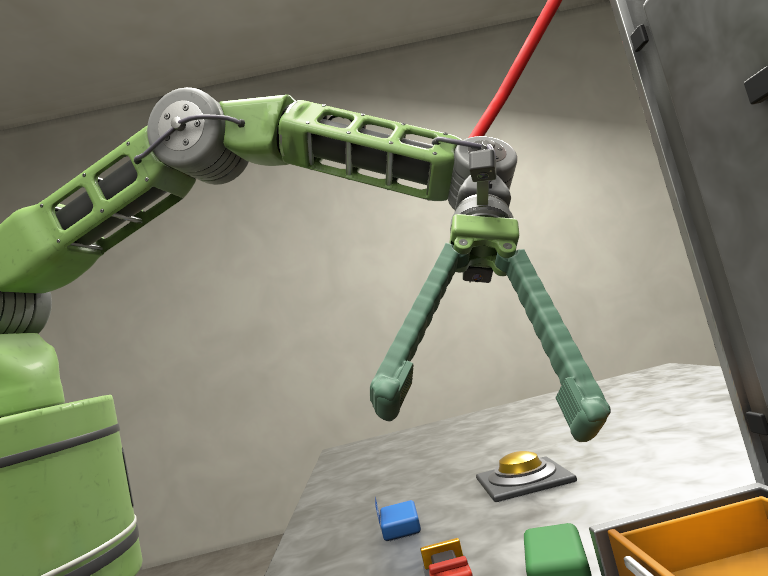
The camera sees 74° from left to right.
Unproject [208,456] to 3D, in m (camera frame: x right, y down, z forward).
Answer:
(-1.191, 1.143, 3.443)

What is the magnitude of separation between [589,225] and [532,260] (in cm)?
49.7

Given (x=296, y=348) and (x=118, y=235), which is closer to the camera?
(x=118, y=235)

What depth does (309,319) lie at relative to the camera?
3557 millimetres

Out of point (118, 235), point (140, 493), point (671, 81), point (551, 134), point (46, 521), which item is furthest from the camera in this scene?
point (551, 134)

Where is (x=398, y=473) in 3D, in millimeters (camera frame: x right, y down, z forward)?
(27, 350, 956)

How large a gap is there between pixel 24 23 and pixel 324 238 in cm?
205.5

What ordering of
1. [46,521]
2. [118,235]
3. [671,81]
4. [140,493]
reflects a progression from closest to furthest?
[671,81]
[46,521]
[118,235]
[140,493]

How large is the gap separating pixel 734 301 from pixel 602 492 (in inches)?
11.67

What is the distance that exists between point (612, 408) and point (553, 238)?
2.773 metres

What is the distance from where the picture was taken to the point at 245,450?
11.327 ft

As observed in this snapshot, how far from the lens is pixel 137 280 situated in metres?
3.558

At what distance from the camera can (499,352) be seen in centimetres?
356.4

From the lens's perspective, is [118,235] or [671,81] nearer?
[671,81]

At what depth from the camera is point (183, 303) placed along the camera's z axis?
354.9 cm

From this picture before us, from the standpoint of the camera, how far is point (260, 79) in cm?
373.7

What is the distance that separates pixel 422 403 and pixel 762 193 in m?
3.216

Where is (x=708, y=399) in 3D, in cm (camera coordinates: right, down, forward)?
(60.9, 20.9, 95.2)

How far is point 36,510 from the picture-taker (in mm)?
609

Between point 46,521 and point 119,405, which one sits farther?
point 119,405

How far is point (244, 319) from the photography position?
11.636ft

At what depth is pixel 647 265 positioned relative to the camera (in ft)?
11.994

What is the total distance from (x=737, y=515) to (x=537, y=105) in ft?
12.413
